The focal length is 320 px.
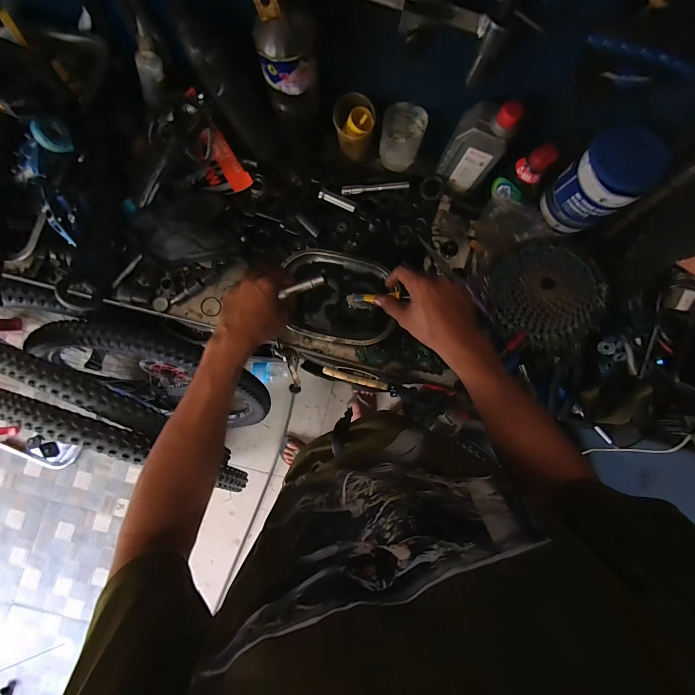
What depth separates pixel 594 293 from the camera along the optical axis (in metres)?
0.544

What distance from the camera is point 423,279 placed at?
396mm

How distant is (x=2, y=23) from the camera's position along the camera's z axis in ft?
1.588

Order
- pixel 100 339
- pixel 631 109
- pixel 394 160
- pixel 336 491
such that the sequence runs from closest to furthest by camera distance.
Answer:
1. pixel 336 491
2. pixel 631 109
3. pixel 394 160
4. pixel 100 339

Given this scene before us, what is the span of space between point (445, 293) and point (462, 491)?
0.221 m

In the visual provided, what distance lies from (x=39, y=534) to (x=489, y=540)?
1830mm

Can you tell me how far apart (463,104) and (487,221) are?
7.41 inches

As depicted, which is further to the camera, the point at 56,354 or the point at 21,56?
the point at 56,354

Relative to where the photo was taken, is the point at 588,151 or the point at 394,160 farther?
the point at 394,160

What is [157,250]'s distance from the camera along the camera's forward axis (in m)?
0.562

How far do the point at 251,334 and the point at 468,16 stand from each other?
456mm

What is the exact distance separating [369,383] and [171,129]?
55.9 cm

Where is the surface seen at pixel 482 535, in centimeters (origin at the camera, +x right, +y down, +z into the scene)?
(9.5, 13.2, 22.8)

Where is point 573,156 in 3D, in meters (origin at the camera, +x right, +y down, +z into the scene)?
(0.336, -0.283, 0.481)

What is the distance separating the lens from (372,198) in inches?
23.46

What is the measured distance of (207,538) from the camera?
128.5 centimetres

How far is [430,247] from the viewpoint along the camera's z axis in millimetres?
607

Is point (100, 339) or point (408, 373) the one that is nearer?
point (408, 373)

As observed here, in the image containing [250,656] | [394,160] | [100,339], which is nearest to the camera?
[250,656]

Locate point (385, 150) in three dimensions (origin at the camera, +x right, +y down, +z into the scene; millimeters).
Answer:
(69, -359, 591)

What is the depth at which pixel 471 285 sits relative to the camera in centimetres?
60.4

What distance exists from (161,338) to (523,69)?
853 millimetres

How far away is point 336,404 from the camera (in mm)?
1417
